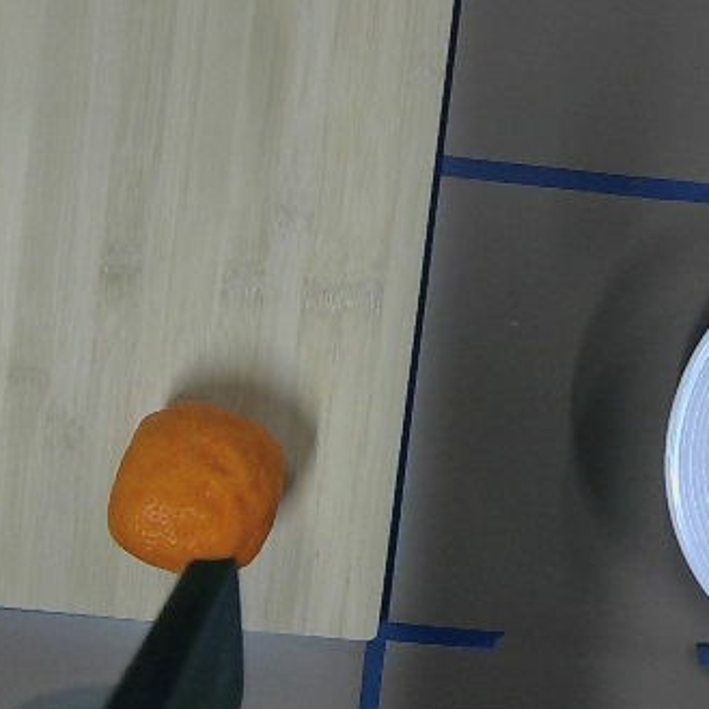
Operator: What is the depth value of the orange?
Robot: 426 mm
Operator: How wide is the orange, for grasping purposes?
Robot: 70 mm
